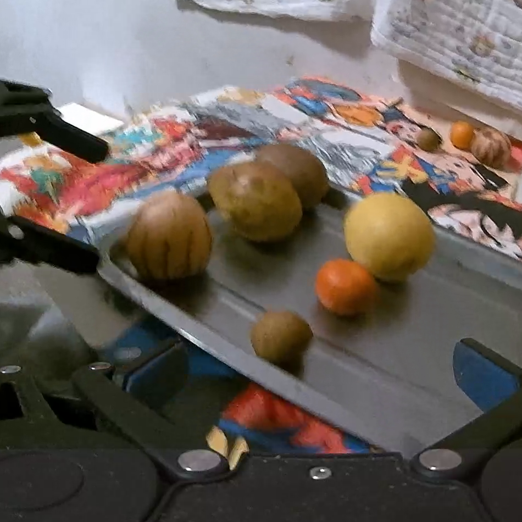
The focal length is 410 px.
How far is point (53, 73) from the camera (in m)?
1.189
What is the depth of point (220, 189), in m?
0.270
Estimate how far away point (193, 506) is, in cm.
4.4
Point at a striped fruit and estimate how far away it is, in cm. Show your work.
Location: (168, 235)
Opposite edges: (152, 194), (179, 280)
Span in the image = sqrt((179 - 152)**2 + (280 - 194)**2) = 90 px
Actual span ~ 5.1 cm
Depth = focal length * actual span / span in the image = 410 * 5.1 / 90 = 23.2 cm
